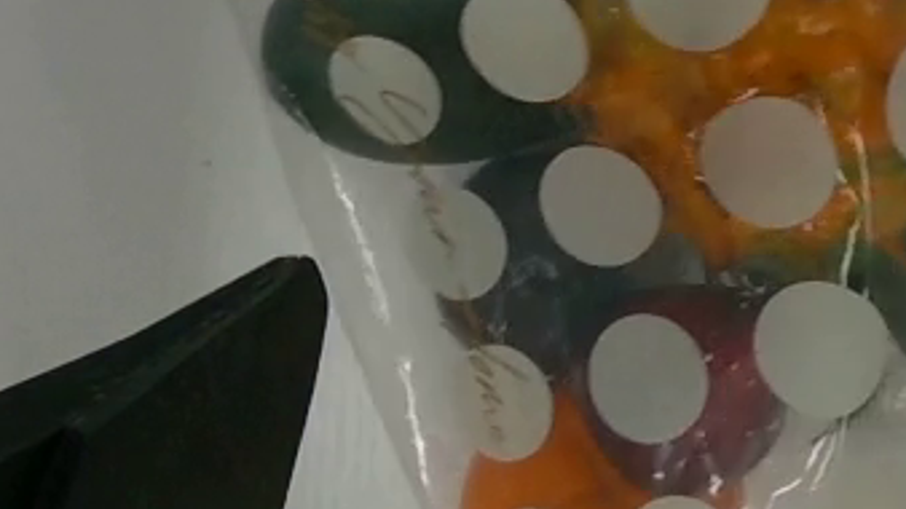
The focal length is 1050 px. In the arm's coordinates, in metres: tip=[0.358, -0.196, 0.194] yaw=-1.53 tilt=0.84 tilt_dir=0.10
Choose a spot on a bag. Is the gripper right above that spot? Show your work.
Bag: pixel (636, 159)
Going straight down, the gripper lands at: (649, 224)
Gap right in the picture: about -0.002 m
Gap up in the picture: about 0.015 m
Picture right, in the arm's axes = (cos(yaw), sin(yaw)) = (cos(-1.53), sin(-1.53)) = (0.041, -0.999)
Picture up, in the arm's axes = (-sin(yaw), cos(yaw)) = (0.999, 0.041)
Move = gap right * picture right + gap up * picture up = -0.002 * (0.041, -0.999) + 0.015 * (0.999, 0.041) = (0.015, 0.003) m
Goal = tip + move = (0.358, -0.196) + (0.015, 0.003) = (0.373, -0.193) m
Distance to move = sqrt(0.015^2 + 0.003^2) = 0.015 m
Lined up (within 0.02 m)? 0.015 < 0.02, so yes
